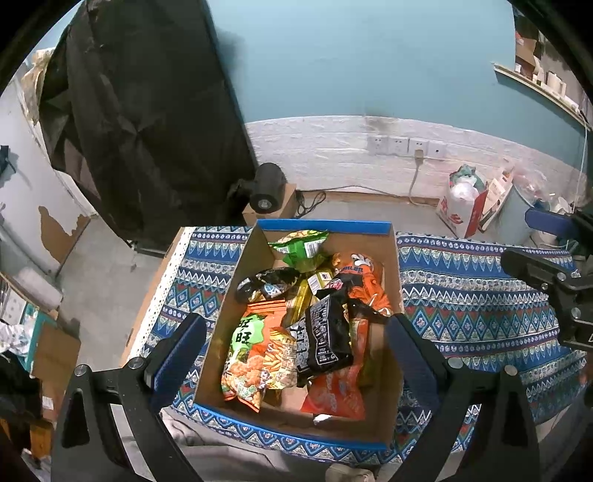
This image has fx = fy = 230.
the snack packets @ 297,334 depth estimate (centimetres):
27
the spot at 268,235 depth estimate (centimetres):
41
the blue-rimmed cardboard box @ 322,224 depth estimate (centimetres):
35
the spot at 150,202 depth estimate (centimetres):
58
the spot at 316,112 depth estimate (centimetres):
76
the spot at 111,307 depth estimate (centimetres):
92
